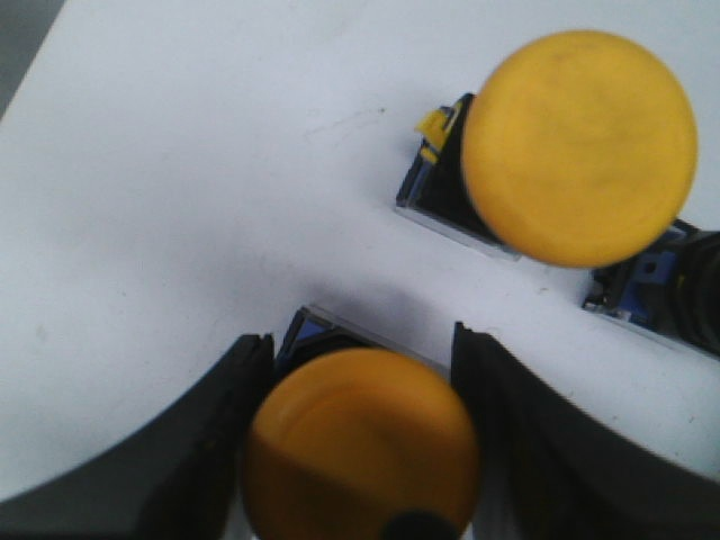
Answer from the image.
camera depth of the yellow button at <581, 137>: 9 cm.
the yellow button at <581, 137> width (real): 4 cm.
